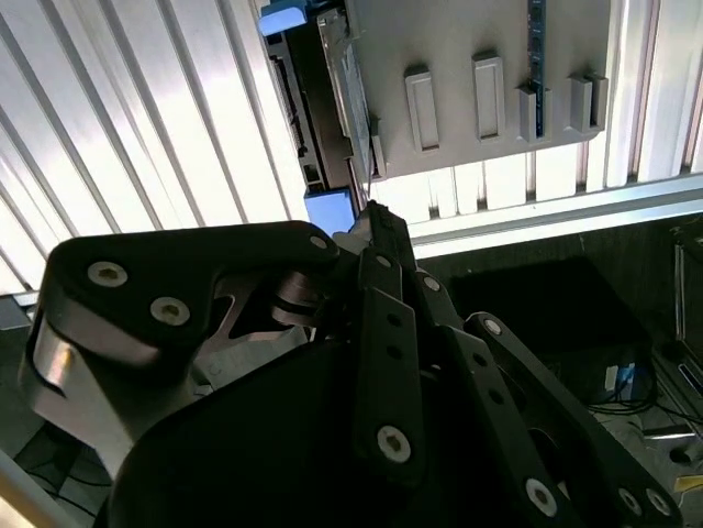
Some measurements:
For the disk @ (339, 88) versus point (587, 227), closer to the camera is the disk @ (339, 88).
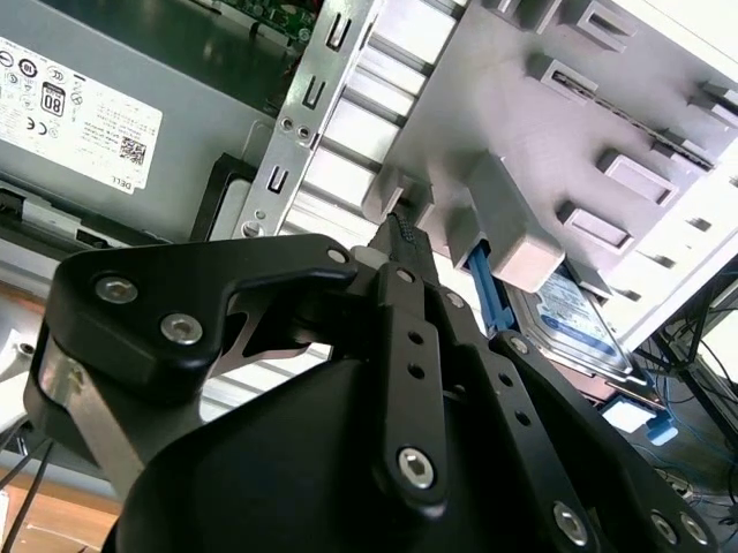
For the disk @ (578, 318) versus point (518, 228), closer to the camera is point (518, 228).
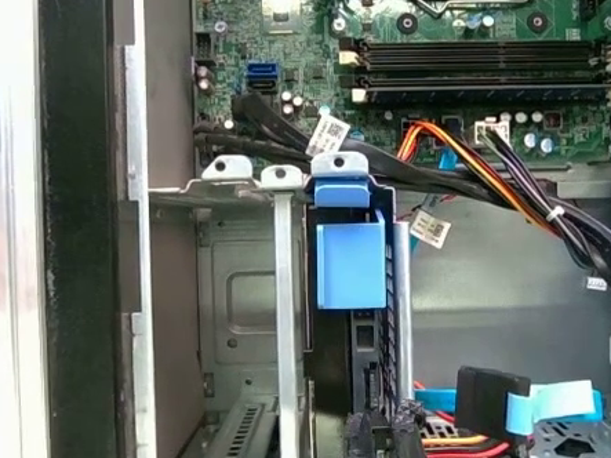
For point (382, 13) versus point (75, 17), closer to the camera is point (75, 17).
